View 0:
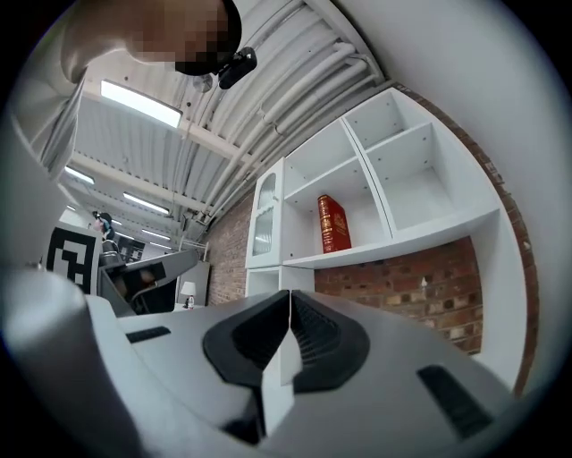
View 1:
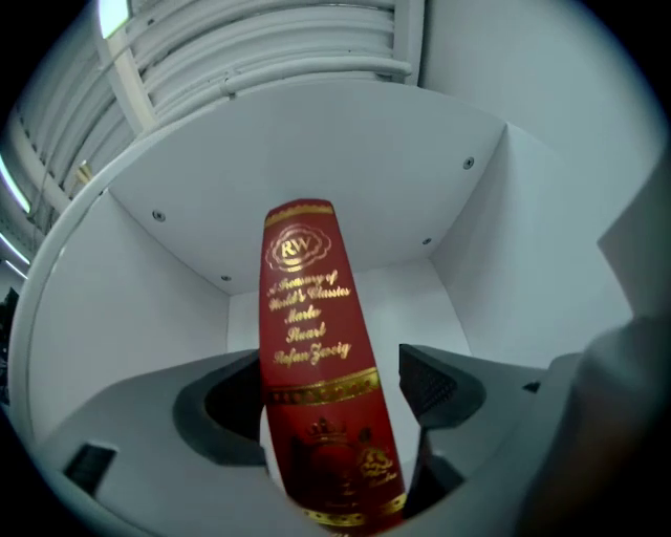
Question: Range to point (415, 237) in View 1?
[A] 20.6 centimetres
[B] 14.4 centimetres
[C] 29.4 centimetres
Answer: [A]

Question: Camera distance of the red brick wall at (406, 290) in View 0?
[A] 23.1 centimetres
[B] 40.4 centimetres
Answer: [B]

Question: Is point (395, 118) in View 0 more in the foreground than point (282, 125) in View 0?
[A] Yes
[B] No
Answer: [A]

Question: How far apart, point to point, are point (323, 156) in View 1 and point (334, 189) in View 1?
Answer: 2.9 centimetres

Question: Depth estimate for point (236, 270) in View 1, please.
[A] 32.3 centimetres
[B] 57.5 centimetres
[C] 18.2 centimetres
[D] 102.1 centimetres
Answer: [C]

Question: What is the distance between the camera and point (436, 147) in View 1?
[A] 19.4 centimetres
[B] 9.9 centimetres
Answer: [B]

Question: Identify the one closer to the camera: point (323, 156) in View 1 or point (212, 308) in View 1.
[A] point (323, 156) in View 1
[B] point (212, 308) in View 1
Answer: [A]

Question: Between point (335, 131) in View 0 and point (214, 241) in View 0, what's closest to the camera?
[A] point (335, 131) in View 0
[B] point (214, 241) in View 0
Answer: [A]

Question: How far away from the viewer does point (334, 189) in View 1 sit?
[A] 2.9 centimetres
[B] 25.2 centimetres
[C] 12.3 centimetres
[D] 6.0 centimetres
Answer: [C]

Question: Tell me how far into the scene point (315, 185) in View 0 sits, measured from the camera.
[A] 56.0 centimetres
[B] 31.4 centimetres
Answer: [A]

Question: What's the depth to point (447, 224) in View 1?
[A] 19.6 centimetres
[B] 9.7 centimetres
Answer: [A]

